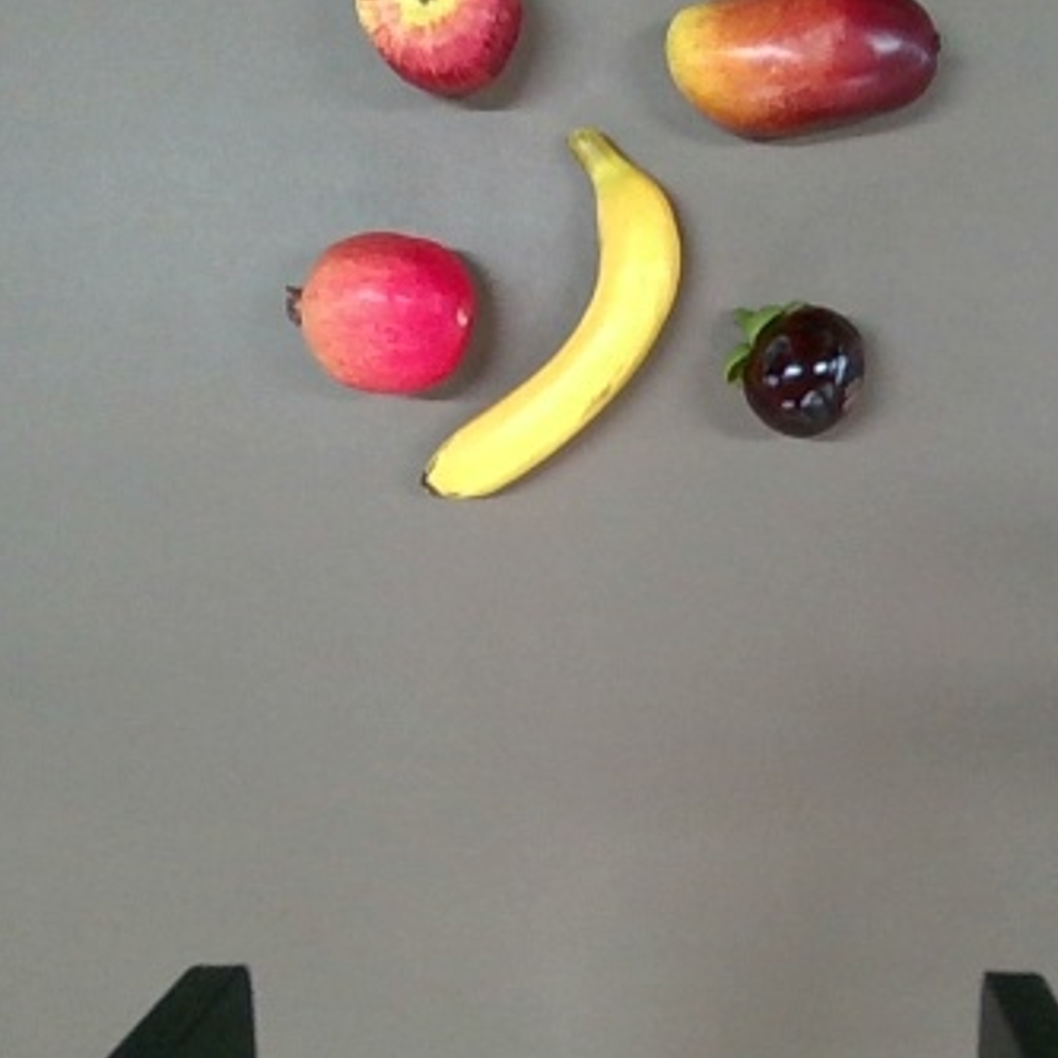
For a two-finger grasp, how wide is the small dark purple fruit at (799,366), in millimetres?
63 mm
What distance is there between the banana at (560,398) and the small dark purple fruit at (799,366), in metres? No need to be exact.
0.11 m
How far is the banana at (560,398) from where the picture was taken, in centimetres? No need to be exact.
59 cm
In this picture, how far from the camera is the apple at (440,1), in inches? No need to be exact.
21 in
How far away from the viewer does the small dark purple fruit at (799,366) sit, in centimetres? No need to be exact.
57 cm
